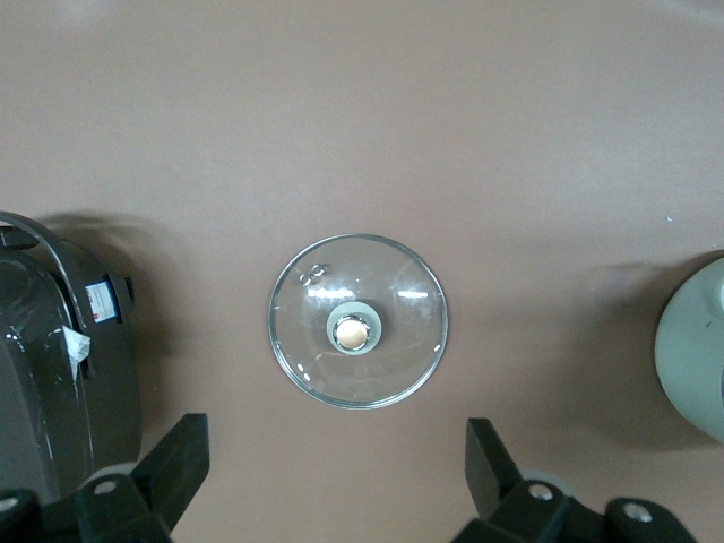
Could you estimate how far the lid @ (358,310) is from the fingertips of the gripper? 398 millimetres
